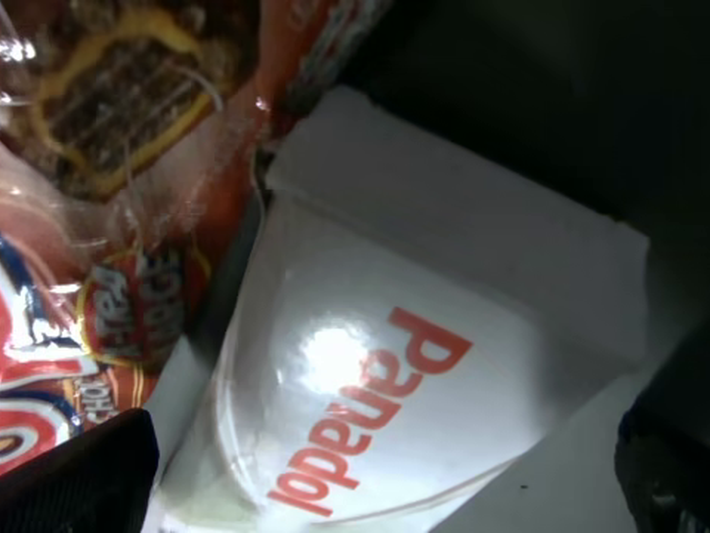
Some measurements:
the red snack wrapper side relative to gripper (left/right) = Left.
